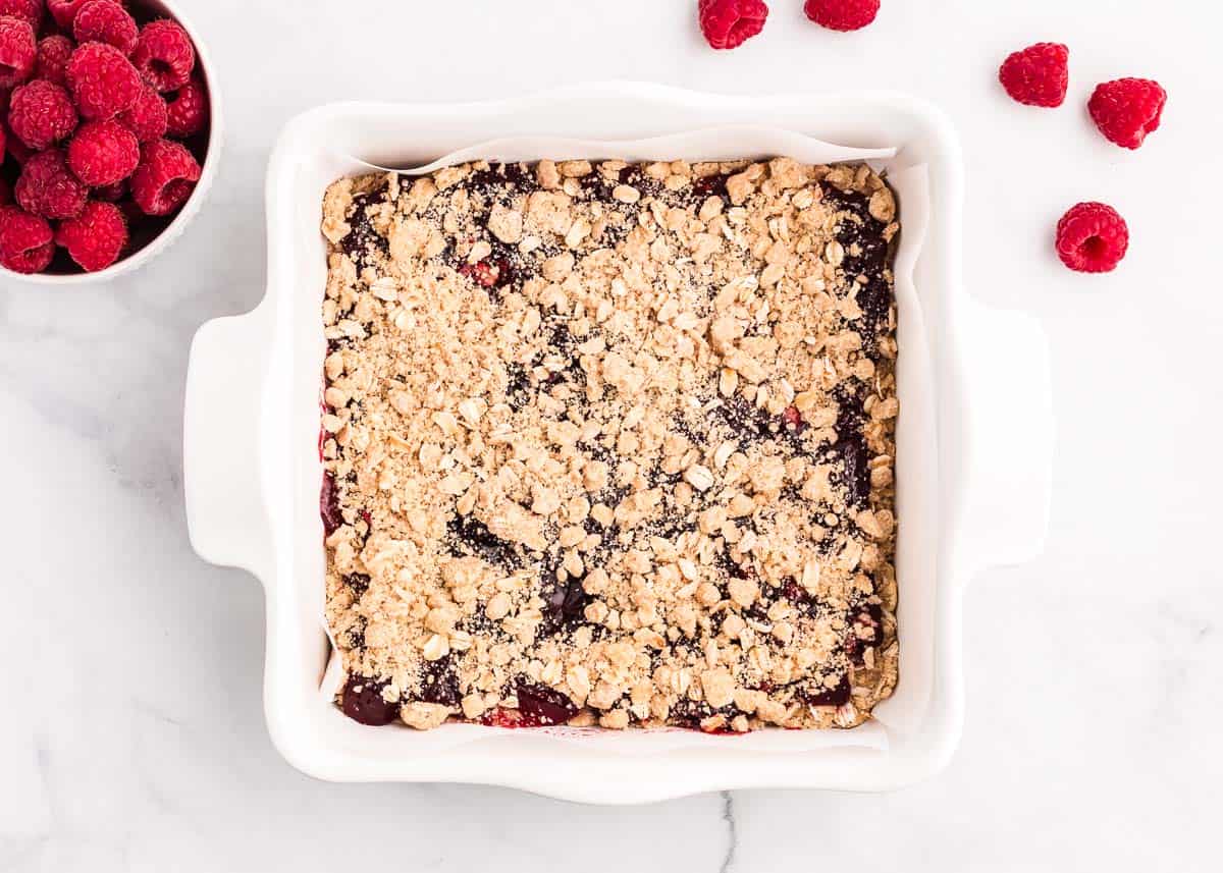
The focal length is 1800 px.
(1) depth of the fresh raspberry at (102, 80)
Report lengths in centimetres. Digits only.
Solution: 60
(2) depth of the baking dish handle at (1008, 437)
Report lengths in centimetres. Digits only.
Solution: 61
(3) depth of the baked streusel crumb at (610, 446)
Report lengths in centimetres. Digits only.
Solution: 64
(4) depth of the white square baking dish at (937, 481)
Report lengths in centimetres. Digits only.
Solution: 62
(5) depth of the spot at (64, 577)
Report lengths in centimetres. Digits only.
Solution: 70
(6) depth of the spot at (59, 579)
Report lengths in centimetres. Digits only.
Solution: 70
